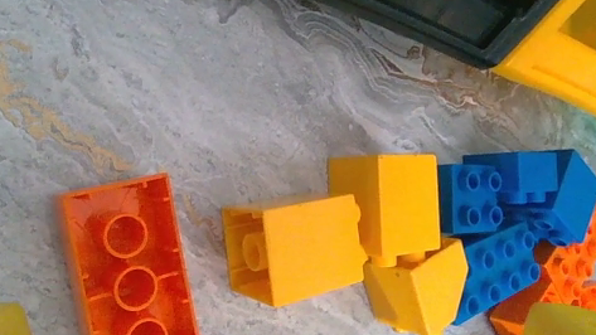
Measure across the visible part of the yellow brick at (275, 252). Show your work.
True size ≈ 4.8 cm
Edge pixels: (229, 260), (358, 240)
Apparent size = sqrt((358 - 229)^2 + (260 - 240)^2) = 131 px
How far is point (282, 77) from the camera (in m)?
0.20
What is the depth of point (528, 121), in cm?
28.8
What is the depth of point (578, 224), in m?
0.25
